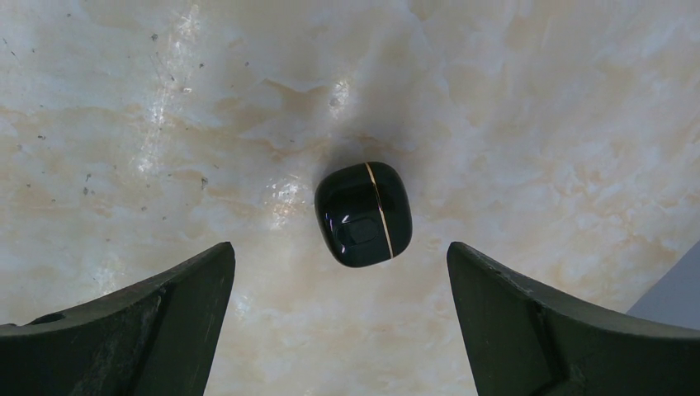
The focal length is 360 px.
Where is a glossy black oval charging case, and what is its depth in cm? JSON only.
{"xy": [363, 210], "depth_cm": 16.6}
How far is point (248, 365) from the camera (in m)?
0.229
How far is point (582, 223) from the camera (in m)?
0.223
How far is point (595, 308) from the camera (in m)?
0.081
